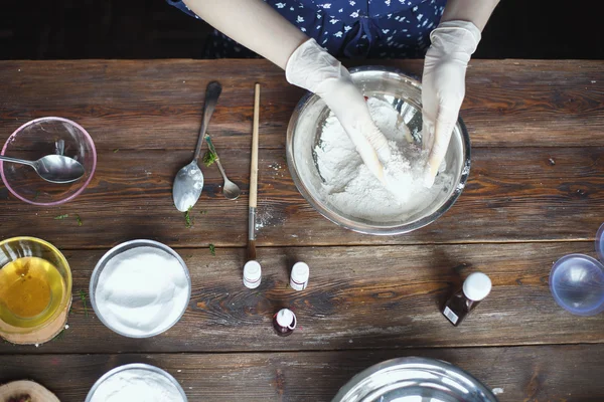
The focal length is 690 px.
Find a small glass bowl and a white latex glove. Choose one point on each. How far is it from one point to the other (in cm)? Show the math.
Small glass bowl: at (119, 251), depth ≈ 94.4 cm
White latex glove: at (444, 87), depth ≈ 93.5 cm
Offset in the image plane ≈ 49.2 cm
Depth offset = 94.4 − 93.5 = 0.9 cm
Straight-line distance = √(offset in the image plane² + depth offset²) = √(49.2² + 0.9²) = 49.2 cm
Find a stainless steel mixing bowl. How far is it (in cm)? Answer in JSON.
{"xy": [410, 115], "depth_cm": 101.5}
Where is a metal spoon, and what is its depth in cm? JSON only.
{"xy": [192, 170], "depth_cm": 97.2}
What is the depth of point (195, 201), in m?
0.970
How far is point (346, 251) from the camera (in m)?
0.964
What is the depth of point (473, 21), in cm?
99.2
